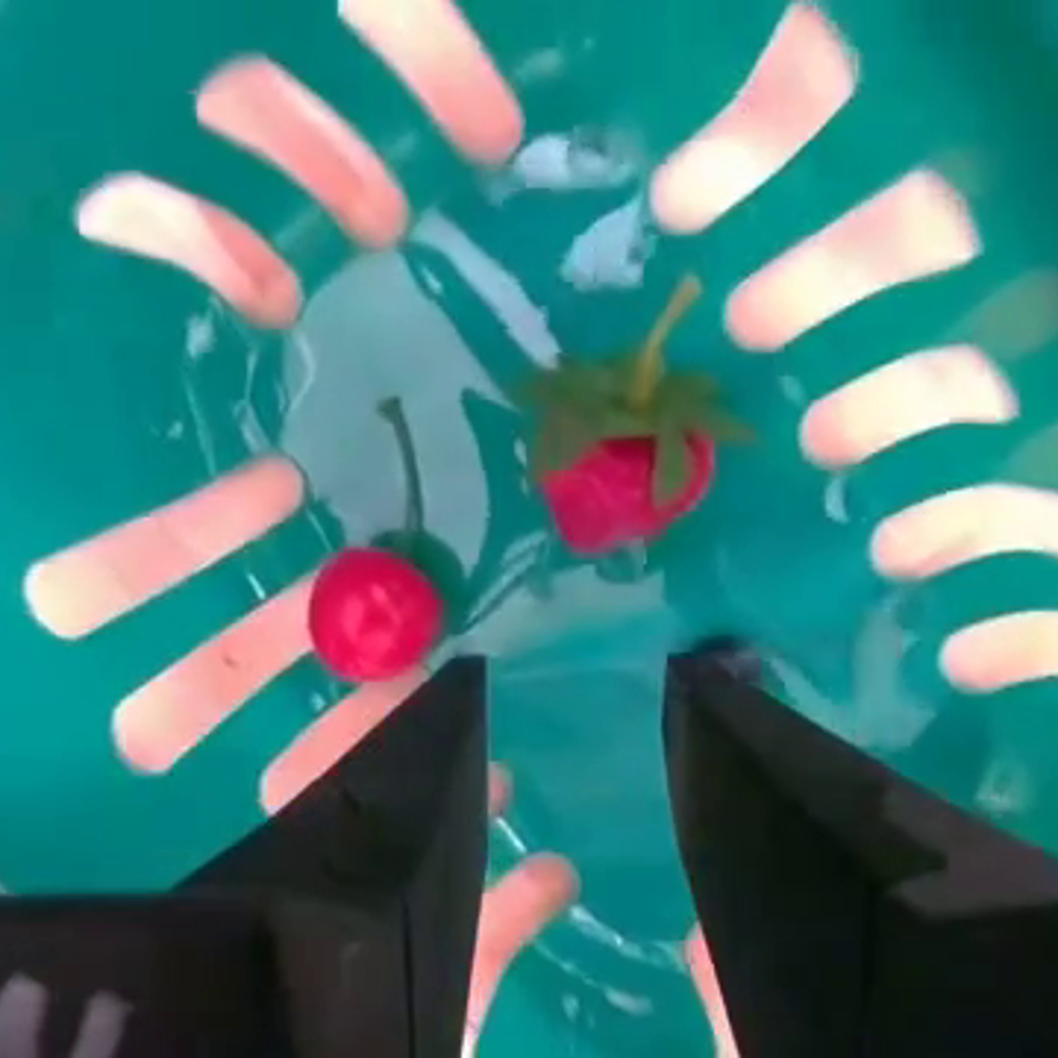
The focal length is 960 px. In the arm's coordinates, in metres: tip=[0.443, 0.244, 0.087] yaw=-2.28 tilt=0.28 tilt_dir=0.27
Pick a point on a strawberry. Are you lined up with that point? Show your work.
Strawberry: pixel (624, 468)
Going straight down, the gripper lands at: (648, 537)
Gap right in the picture ≈ -0.003 m
Gap up in the picture ≈ 0.019 m
Picture right, in the arm's axes = (cos(yaw), sin(yaw)) = (cos(-2.28), sin(-2.28)) = (-0.651, -0.759)
Picture up, in the arm's axes = (-sin(yaw), cos(yaw)) = (0.759, -0.651)
Move = gap right * picture right + gap up * picture up = -0.003 * (-0.651, -0.759) + 0.019 * (0.759, -0.651) = (0.016, -0.010) m
New position = tip + move = (0.443, 0.244) + (0.016, -0.010) = (0.459, 0.234) m
Length of the move = sqrt(0.016^2 + (-0.010)^2) = 0.019 m
Lined up (within 0.02 m)? 0.019 < 0.02, so yes
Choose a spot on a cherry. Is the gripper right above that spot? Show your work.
Cherry: pixel (377, 606)
Going straight down, the gripper lands at: (648, 537)
Gap right in the picture ≈ -0.050 m
Gap up in the picture ≈ -0.011 m
Picture right, in the arm's axes = (cos(yaw), sin(yaw)) = (cos(-2.28), sin(-2.28)) = (-0.651, -0.759)
Picture up, in the arm's axes = (-sin(yaw), cos(yaw)) = (0.759, -0.651)
Move = gap right * picture right + gap up * picture up = -0.050 * (-0.651, -0.759) + (-0.011) * (0.759, -0.651) = (0.024, 0.045) m
New position = tip + move = (0.443, 0.244) + (0.024, 0.045) = (0.467, 0.289) m
Length of the move = sqrt(0.024^2 + 0.045^2) = 0.051 m
Lined up (within 0.02 m)? 0.051 >= 0.02, so no
